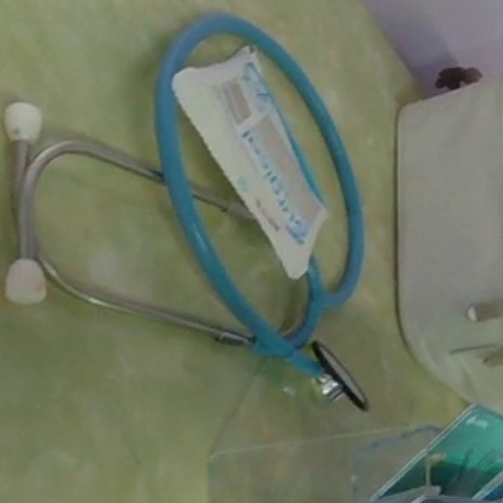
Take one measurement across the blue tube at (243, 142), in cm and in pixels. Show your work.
Physical size ≈ 15.3 cm
Endpoints: (192, 24), (320, 319)
Size in the image = √((320 - 192)² + (319 - 24)²) = 322 px
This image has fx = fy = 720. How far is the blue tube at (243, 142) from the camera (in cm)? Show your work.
Distance from the camera = focal length × physical size / size in the image = 720 × 15.3 / 322 = 34.2 cm
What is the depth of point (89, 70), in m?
0.277
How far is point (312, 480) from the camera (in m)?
0.367
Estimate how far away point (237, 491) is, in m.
0.311
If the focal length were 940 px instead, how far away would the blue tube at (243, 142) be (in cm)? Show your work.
Distance from the camera = focal length × physical size / size in the image = 940 × 15.3 / 322 = 44.7 cm
